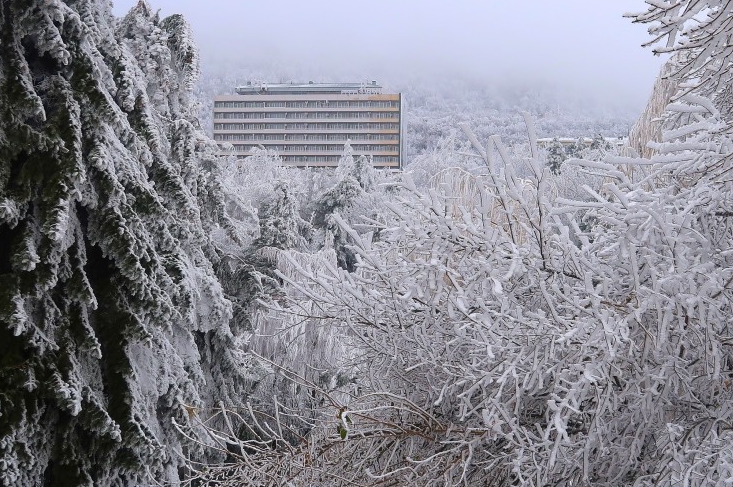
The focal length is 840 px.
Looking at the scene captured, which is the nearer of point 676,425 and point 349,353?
point 676,425

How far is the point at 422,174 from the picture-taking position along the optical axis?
85.8 feet

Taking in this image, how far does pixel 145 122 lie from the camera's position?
5439 millimetres

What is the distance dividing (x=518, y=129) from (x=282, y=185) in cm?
4458

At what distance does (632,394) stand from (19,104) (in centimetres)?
323

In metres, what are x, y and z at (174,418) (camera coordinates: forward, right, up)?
(4.76, -1.09, -0.99)

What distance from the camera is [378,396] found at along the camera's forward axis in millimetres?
4635

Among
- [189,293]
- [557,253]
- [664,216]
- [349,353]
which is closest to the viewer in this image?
[664,216]

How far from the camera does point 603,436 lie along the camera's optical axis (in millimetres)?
3836

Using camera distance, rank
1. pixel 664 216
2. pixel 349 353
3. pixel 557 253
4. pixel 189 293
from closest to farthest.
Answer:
pixel 664 216 < pixel 557 253 < pixel 189 293 < pixel 349 353

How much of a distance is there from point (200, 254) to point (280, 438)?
318 centimetres

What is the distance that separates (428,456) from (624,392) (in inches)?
50.5

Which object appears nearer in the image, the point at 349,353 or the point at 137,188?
the point at 137,188

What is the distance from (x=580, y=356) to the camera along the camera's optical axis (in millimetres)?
3486

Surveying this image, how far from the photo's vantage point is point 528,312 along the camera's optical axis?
3572mm

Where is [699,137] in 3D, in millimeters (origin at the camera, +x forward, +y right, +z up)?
(3247, 1283, 408)

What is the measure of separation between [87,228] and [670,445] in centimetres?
307

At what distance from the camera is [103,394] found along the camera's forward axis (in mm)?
4479

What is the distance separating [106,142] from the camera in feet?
14.9

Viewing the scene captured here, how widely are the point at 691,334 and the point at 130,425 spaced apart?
9.14 feet

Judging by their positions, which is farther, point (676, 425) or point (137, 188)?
point (137, 188)

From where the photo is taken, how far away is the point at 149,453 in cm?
441

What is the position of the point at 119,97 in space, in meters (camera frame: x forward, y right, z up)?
(5.05, -1.48, 0.88)
